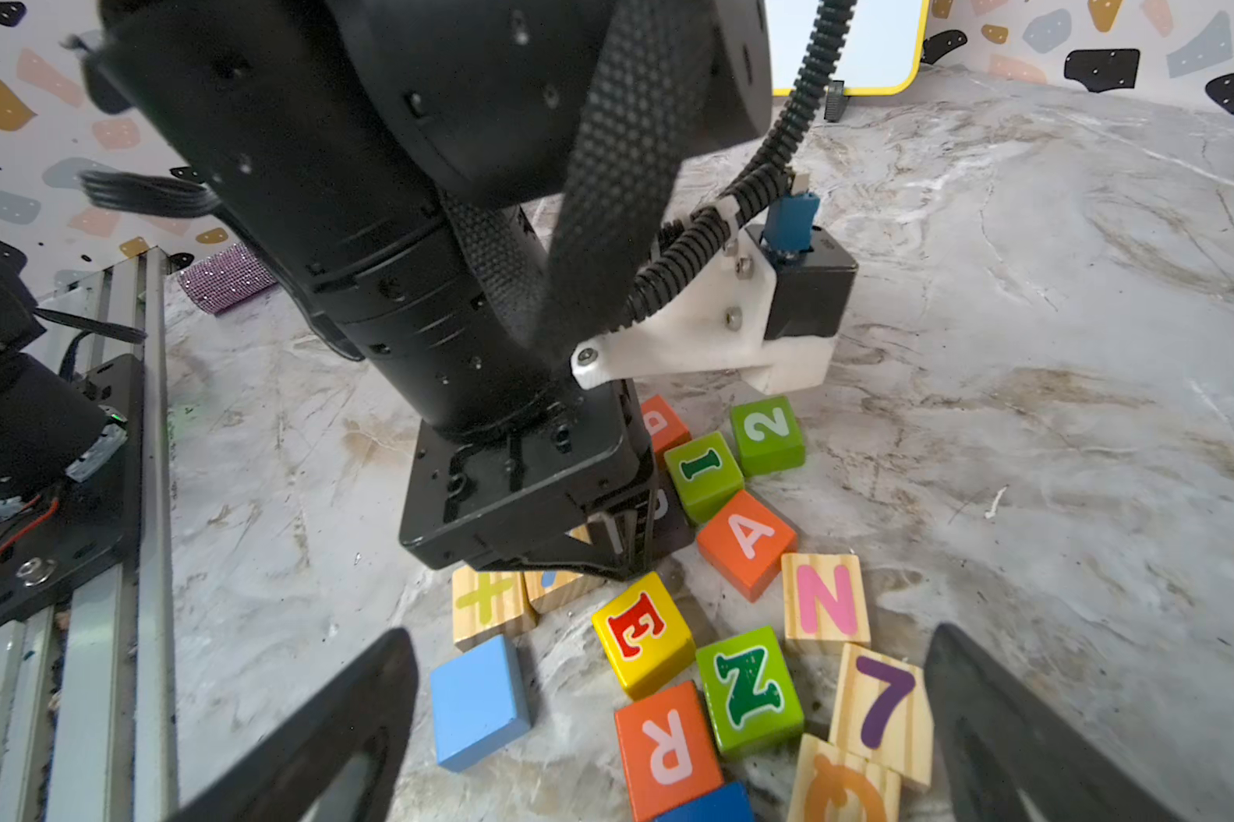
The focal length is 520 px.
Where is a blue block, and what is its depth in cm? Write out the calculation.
Position in the image: (478, 694)
Edges: (433, 715), (525, 691)
Size in the image = √((525 - 433)² + (715 - 691)²) = 95 px
Real size ≈ 3.2 cm
Depth = focal length · real size / size in the image = 520 · 3.2 / 95 = 17.5 cm
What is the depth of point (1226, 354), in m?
0.252
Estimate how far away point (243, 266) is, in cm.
42.9
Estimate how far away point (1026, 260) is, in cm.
31.9
